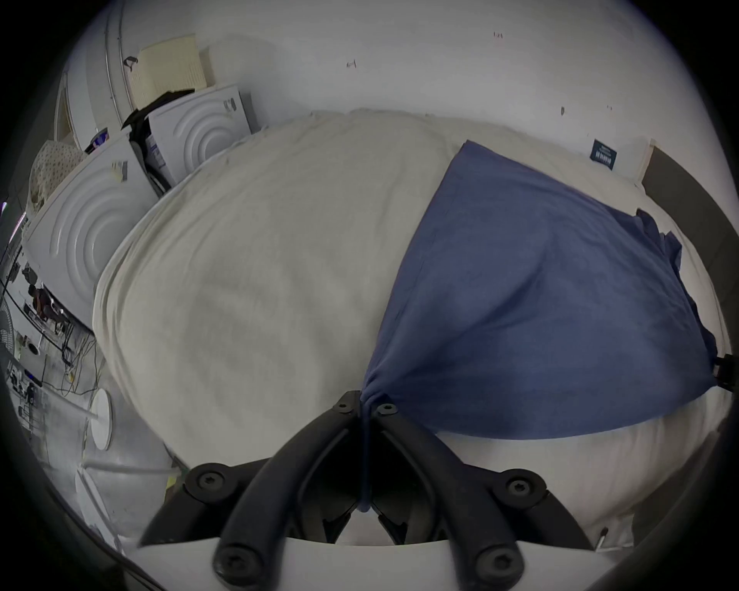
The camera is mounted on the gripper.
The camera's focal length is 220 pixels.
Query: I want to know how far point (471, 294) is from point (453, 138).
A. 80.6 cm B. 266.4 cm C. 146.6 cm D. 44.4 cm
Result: D. 44.4 cm
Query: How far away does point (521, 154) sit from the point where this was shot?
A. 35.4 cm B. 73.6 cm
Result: A. 35.4 cm
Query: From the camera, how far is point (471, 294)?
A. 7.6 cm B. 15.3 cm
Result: B. 15.3 cm
